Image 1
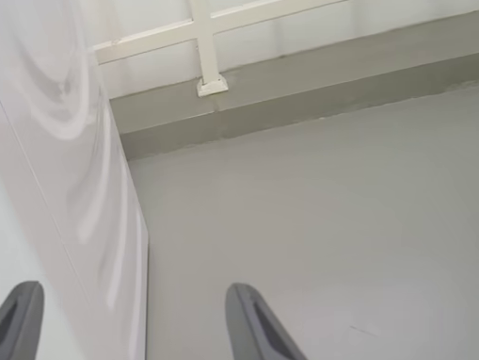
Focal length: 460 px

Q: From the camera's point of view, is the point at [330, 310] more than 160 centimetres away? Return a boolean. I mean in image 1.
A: false
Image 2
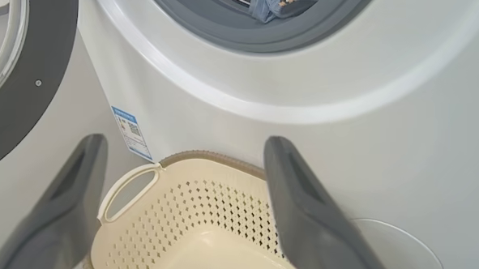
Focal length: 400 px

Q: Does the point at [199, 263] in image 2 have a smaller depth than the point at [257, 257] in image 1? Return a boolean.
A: true
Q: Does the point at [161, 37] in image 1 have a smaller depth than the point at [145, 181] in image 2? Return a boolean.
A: false
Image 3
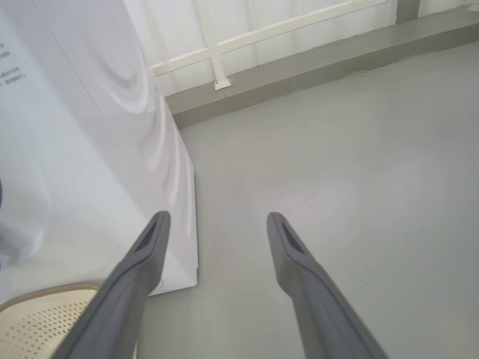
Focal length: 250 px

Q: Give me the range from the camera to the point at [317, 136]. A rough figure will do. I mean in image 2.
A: about 43 centimetres
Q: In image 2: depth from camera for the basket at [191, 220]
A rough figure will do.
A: about 61 centimetres
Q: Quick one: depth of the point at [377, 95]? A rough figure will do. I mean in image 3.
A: about 93 centimetres
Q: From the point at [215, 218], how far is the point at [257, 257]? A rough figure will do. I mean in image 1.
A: about 14 centimetres
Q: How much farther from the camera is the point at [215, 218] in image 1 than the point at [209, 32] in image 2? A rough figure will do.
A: 42 centimetres
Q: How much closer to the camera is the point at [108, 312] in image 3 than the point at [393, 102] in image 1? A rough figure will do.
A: 111 centimetres
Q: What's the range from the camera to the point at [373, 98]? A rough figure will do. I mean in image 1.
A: about 116 centimetres
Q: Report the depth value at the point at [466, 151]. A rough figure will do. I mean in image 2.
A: about 35 centimetres
